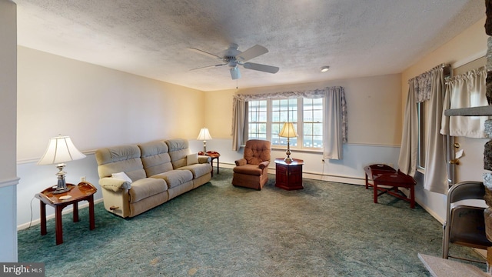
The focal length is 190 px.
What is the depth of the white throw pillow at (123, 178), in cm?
297.9
